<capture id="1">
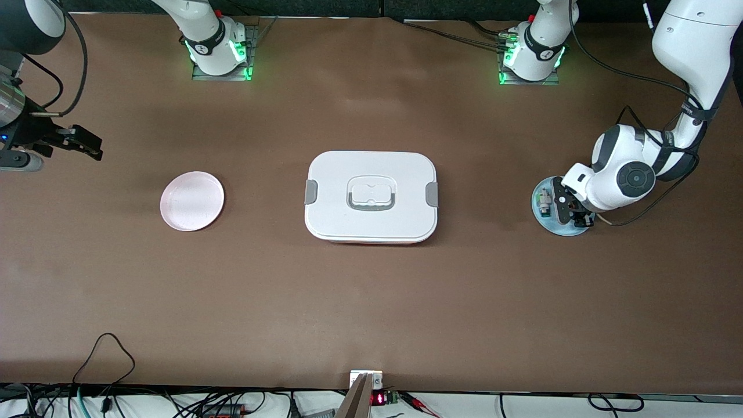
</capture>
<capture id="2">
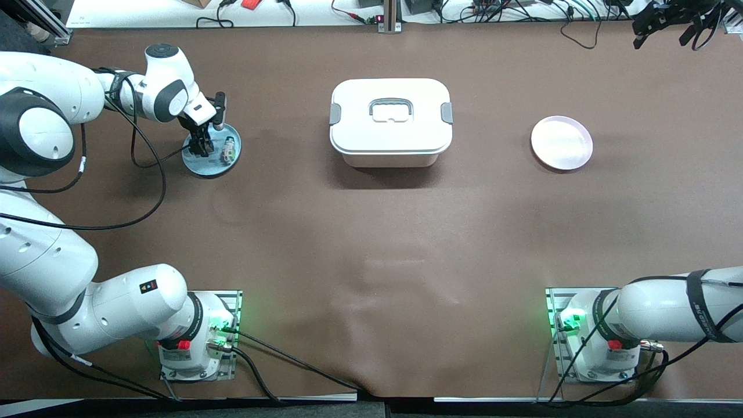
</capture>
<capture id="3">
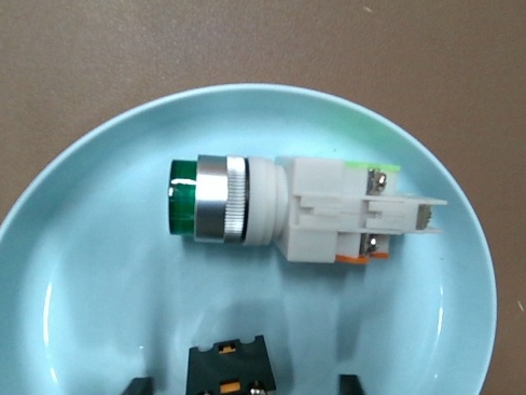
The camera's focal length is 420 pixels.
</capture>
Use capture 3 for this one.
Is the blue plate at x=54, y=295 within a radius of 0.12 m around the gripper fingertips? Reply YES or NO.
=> YES
